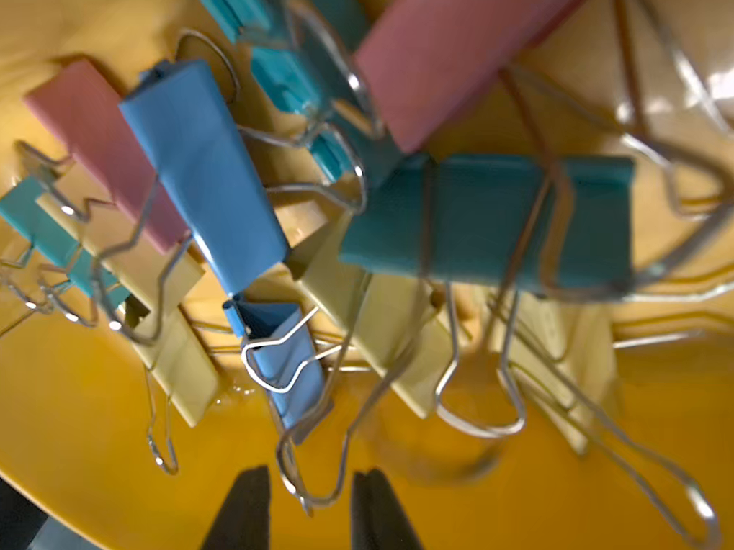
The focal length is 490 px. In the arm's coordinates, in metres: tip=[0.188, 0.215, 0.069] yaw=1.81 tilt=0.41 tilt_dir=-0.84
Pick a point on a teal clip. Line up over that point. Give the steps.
Teal clip: pixel (482, 186)
Spot straight below the gripper: (393, 284)
Gap right in the image ≈ 0.018 m
Gap up in the image ≈ 0.044 m
Image right, in the arm's axes = (cos(yaw), sin(yaw)) = (cos(1.81), sin(1.81)) = (-0.237, 0.972)
Image up, in the arm's axes = (-sin(yaw), cos(yaw)) = (-0.972, -0.237)
Move = gap right · image right + gap up · image up = 0.018 · (-0.237, 0.972) + 0.044 · (-0.972, -0.237) = (-0.047, 0.007) m
Target = tip + move = (0.188, 0.215) + (-0.047, 0.007) = (0.141, 0.222) m
Length of the move = √((-0.047)² + 0.007²) = 0.048 m
Lined up to begin with (within 0.02 m)? 0.048 ≥ 0.02, so no
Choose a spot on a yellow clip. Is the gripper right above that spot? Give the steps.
Yellow clip: pixel (329, 279)
Spot straight below the gripper: (393, 284)
Gap right in the image ≈ -0.014 m
Gap up in the image ≈ 0.010 m
Image right, in the arm's axes = (cos(yaw), sin(yaw)) = (cos(1.81), sin(1.81)) = (-0.237, 0.972)
Image up, in the arm's axes = (-sin(yaw), cos(yaw)) = (-0.972, -0.237)
Move = gap right · image right + gap up · image up = -0.014 · (-0.237, 0.972) + 0.010 · (-0.972, -0.237) = (-0.006, -0.016) m
Target = tip + move = (0.188, 0.215) + (-0.006, -0.016) = (0.182, 0.199) m
Length of the move = √((-0.006)² + (-0.016)²) = 0.017 m
Lined up (within 0.02 m)? 0.017 < 0.02, so yes
